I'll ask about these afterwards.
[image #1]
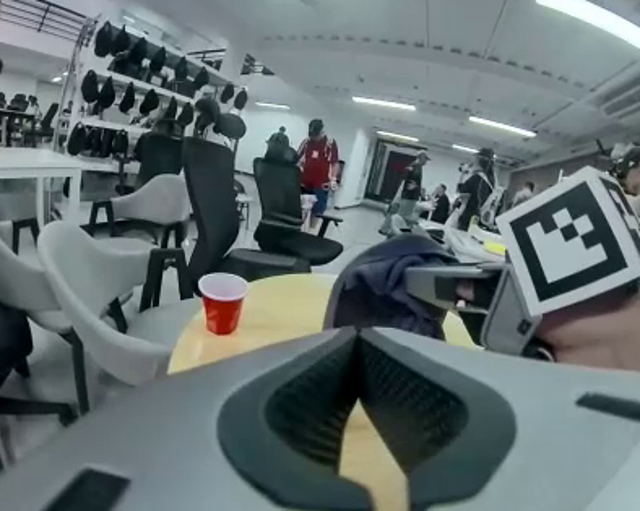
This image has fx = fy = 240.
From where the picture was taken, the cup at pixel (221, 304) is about 0.36 m away.
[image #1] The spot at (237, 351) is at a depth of 0.36 m.
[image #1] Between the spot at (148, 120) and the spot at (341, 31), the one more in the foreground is the spot at (148, 120).
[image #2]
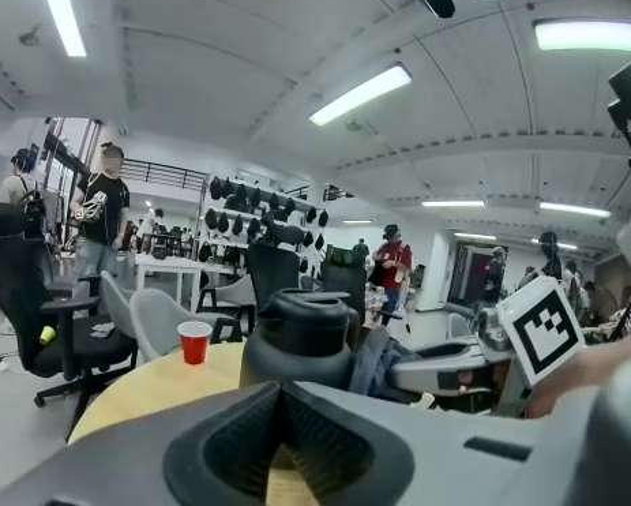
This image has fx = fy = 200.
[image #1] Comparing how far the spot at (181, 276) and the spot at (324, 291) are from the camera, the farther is the spot at (181, 276).
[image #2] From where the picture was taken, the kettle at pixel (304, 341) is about 0.19 m away.
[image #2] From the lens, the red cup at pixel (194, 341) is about 0.34 m away.
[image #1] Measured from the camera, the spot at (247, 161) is 5.23 m away.
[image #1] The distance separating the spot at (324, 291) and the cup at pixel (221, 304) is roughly 0.27 m.
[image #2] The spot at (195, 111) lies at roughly 2.49 m from the camera.
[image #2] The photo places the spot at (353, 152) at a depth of 3.55 m.
